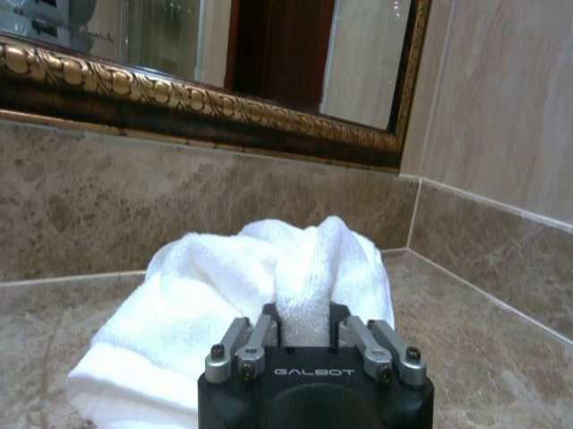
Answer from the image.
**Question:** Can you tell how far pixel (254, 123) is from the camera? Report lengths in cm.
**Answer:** 36.3 centimeters.

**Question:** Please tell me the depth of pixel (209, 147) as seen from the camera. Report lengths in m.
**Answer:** 0.348 meters.

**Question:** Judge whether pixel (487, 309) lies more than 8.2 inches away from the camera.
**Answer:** Yes.

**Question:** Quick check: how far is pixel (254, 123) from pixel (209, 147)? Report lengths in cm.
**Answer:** 5.9 centimeters.

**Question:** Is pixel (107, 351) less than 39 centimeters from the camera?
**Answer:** Yes.

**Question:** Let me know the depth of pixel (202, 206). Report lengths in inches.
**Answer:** 13.9 inches.

